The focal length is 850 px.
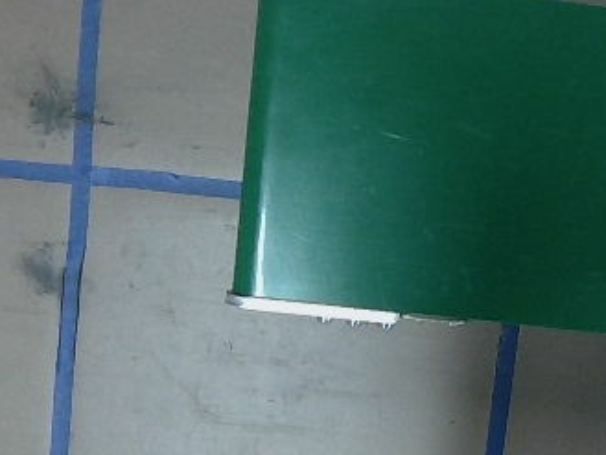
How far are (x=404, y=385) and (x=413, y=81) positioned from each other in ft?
0.574

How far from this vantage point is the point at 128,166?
480 mm

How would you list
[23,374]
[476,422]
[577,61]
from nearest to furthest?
[577,61] → [476,422] → [23,374]

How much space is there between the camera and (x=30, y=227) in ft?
1.607

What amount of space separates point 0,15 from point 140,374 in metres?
0.207

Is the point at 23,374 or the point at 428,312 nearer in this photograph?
the point at 428,312

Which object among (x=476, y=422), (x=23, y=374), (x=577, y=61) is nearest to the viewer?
(x=577, y=61)

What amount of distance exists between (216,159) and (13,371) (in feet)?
0.539

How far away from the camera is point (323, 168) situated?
396 mm

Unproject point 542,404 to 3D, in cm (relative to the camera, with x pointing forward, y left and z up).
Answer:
(46.0, -13.2, -9.9)

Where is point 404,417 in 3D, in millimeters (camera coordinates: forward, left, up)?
(471, -56, -106)

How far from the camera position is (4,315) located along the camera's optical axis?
49.6 centimetres

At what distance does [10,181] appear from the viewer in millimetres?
489

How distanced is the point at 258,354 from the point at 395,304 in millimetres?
113

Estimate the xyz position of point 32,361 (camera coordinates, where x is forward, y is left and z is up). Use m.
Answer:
(0.496, 0.148, -0.075)

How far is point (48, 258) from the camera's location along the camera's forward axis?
1.607 feet

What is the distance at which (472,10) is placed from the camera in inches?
15.02

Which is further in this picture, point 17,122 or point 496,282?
point 17,122

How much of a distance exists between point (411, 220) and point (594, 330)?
99mm

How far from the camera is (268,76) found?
0.397m

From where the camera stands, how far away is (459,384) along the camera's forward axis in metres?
0.465

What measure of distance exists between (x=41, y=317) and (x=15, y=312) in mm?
14

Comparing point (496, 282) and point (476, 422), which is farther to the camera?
point (476, 422)
